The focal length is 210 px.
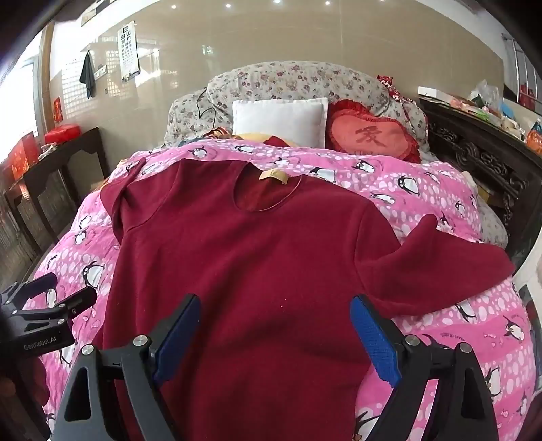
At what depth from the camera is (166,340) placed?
7.1cm

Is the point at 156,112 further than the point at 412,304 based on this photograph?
Yes

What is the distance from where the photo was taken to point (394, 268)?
19.6 centimetres

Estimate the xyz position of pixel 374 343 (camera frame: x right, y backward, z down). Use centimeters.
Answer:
(4.7, -8.0, 4.7)

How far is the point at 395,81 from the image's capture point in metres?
0.836

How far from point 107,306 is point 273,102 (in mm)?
894

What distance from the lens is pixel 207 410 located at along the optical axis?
0.422ft

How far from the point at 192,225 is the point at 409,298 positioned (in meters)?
0.295

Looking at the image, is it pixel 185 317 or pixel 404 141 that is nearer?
pixel 185 317

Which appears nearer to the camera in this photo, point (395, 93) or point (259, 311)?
point (259, 311)

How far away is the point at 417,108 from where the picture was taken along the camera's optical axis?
0.709m

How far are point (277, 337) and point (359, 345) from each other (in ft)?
0.258

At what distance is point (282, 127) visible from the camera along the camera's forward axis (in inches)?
28.17

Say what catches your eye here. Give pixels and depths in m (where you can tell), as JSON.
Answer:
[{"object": "dark carved wooden board", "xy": [481, 163]}, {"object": "dark side table", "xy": [60, 159]}, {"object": "floral bolster", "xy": [297, 79], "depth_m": 0.724}, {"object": "red heart cushion", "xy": [372, 136], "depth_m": 0.682}, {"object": "white pillow", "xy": [279, 118], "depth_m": 0.717}]

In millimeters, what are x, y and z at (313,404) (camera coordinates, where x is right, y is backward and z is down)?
(34, -135, 139)

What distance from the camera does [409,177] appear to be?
0.357 m

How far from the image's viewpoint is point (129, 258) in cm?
24.1

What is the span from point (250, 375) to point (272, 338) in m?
0.041
